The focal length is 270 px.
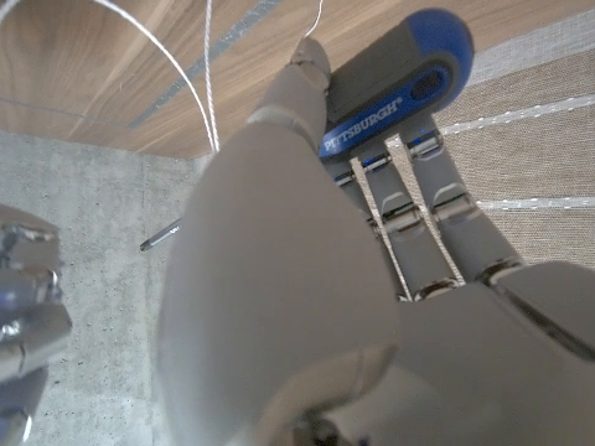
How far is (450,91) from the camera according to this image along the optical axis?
4.02 inches

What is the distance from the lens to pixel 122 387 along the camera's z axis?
78.8cm

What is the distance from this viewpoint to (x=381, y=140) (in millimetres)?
120

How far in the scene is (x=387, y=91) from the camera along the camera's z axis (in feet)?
0.334

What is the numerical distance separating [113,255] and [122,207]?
0.433 ft

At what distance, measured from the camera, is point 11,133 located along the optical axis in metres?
0.697

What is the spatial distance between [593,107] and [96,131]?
2.977ft

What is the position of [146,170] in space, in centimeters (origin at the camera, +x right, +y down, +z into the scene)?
(-46.8, -14.9, 87.7)

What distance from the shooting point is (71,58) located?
405 mm

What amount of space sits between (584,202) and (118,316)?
1014mm

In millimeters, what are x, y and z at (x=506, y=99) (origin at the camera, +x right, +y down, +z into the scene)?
(273, -148, 358)

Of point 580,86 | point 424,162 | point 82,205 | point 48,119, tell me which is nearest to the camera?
point 424,162

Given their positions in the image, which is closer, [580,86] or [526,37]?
[580,86]

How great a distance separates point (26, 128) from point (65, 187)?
0.146m

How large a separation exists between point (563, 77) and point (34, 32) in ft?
2.082

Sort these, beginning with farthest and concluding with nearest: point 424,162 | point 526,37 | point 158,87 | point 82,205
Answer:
point 82,205 > point 158,87 > point 526,37 > point 424,162

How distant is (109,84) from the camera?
1.554 ft

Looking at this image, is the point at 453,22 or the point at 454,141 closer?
the point at 453,22

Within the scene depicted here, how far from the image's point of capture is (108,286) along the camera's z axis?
0.789 m

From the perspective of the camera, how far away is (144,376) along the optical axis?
82.5 cm

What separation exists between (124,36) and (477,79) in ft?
1.531

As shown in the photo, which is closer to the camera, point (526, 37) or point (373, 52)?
point (373, 52)

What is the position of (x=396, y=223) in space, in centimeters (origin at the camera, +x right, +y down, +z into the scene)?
(4.1, 0.0, 11.4)
